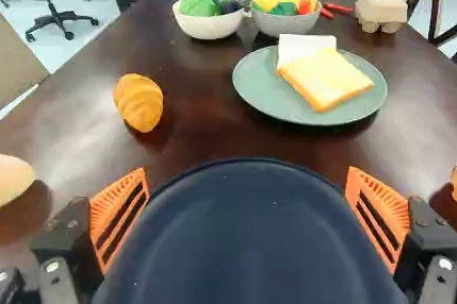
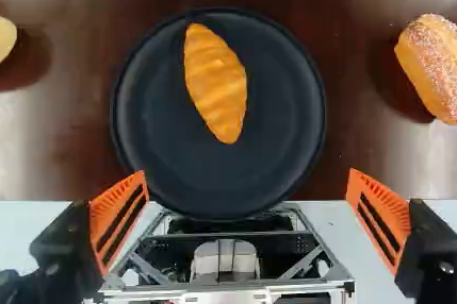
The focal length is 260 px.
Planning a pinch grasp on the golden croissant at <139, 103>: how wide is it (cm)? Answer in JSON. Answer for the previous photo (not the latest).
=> {"estimate_cm": 8.2}
